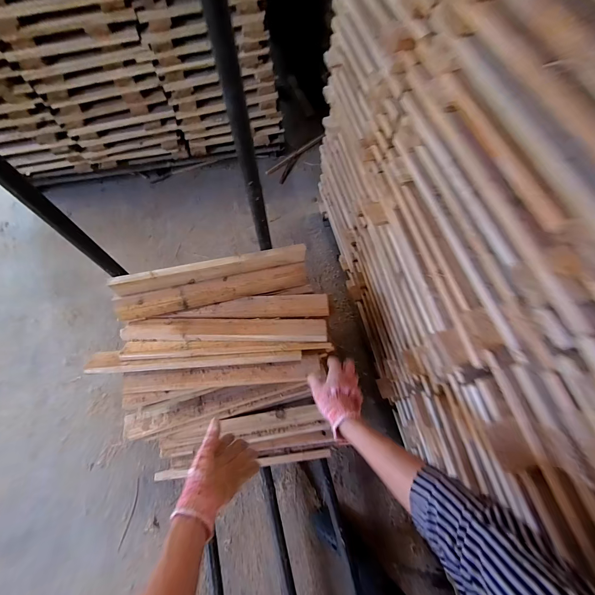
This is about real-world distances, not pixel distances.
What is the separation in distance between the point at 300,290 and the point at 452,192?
17.75 inches

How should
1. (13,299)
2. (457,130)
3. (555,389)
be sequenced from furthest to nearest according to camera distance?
(13,299) > (457,130) > (555,389)

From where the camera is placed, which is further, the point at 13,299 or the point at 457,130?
the point at 13,299

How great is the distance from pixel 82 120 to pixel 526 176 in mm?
1814

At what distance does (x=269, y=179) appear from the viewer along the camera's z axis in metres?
1.722

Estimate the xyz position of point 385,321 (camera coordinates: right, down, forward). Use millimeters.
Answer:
(271, 72, 882)

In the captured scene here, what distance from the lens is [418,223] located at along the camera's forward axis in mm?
580

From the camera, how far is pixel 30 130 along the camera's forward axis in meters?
1.386

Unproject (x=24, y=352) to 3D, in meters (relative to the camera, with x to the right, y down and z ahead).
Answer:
(-1.187, 0.237, 1.251)

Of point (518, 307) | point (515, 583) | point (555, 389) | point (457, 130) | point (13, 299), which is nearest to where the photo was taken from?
point (515, 583)

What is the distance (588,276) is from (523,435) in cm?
24.7

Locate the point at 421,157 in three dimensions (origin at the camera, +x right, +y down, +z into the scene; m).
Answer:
(0.230, -0.259, 0.534)

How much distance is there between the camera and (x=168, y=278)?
0.722 metres

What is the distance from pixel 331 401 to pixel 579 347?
34.5 cm

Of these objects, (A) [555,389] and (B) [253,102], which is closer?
(A) [555,389]

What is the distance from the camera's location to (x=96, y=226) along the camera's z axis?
5.390ft

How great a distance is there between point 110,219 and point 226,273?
4.374ft

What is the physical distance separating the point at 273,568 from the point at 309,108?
259.9 centimetres

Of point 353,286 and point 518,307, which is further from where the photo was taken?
point 353,286

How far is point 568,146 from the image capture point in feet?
0.936

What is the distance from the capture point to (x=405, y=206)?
0.617 m

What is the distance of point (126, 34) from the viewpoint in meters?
1.153

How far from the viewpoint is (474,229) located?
438 mm
